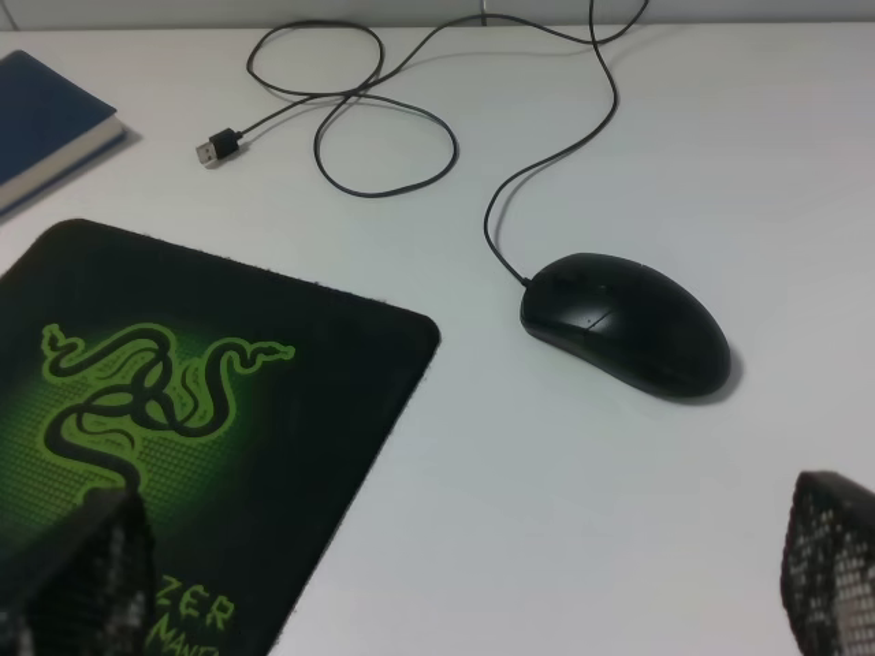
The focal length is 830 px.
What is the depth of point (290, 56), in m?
0.647
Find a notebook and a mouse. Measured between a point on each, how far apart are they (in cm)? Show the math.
Notebook: pixel (56, 126), depth ≈ 58.8 cm
Mouse: pixel (606, 308), depth ≈ 42.1 cm
Offset in the image plane ≈ 37.5 cm
Depth offset = 58.8 − 42.1 = 16.7 cm
Total distance = √(offset in the image plane² + depth offset²) = √(37.5² + 16.7²) = 41.1 cm
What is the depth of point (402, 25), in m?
0.661
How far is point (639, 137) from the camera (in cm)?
54.9
